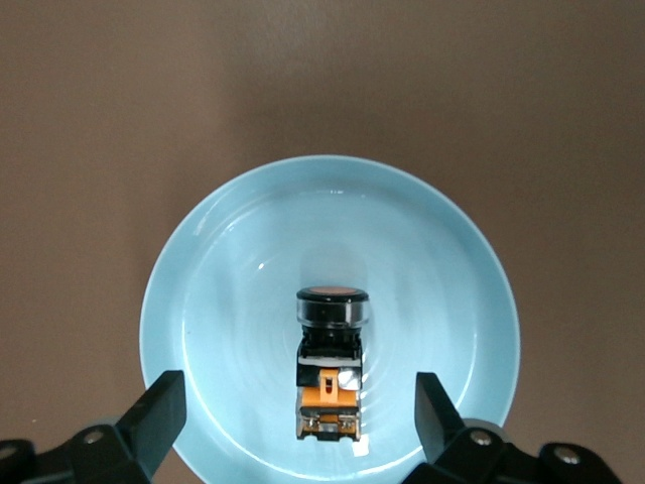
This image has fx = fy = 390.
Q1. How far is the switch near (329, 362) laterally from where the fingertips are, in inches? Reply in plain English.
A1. The left/right displacement of the switch near (329, 362) relative to the tool tip is 0.5in right.

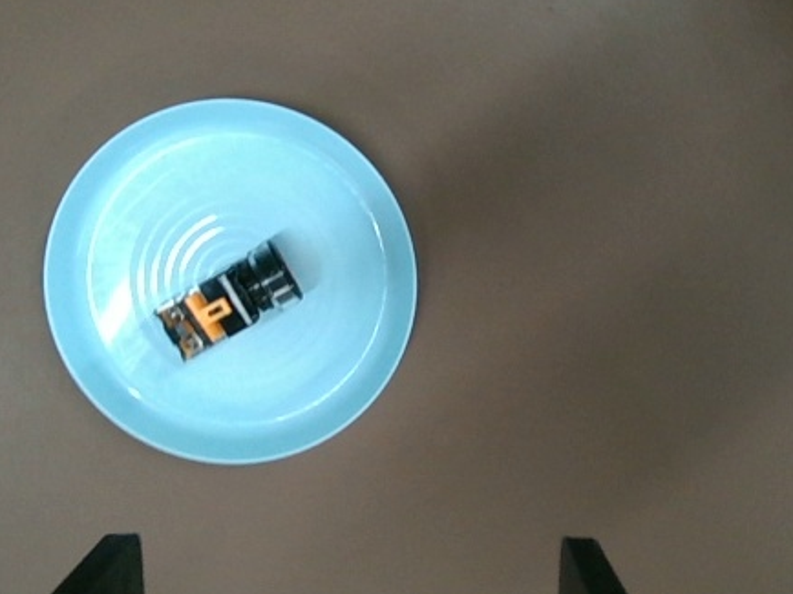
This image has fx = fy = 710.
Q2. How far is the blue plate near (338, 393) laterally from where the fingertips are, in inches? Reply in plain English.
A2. The left/right displacement of the blue plate near (338, 393) relative to the tool tip is 0.8in left.

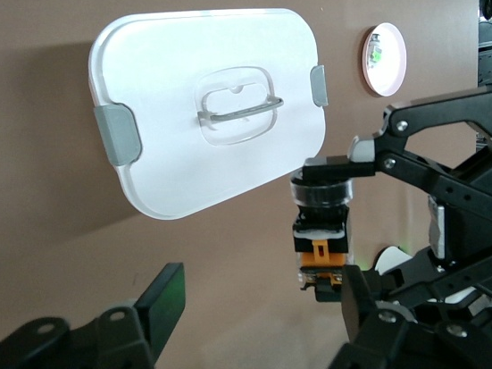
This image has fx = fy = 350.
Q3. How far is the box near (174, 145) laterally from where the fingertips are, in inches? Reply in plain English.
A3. The left/right displacement of the box near (174, 145) relative to the tool tip is 4.7in left.

